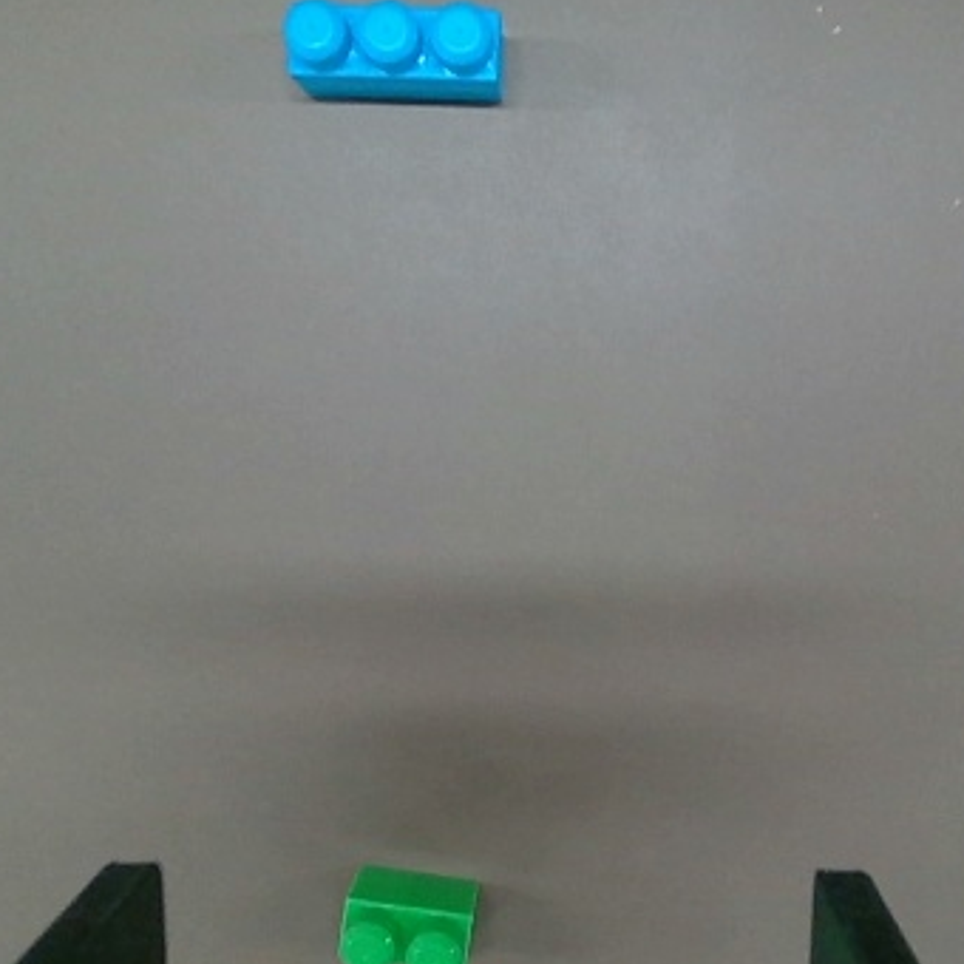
- Compute the depth of the block at pixel (387, 52) in camera coordinates. Roughly is fine. Write numbers in words.
- four hundred seventy-three millimetres
- Determine the length of the block at pixel (387, 52). Roughly is fine. Write numbers in words.
- ninety-three millimetres
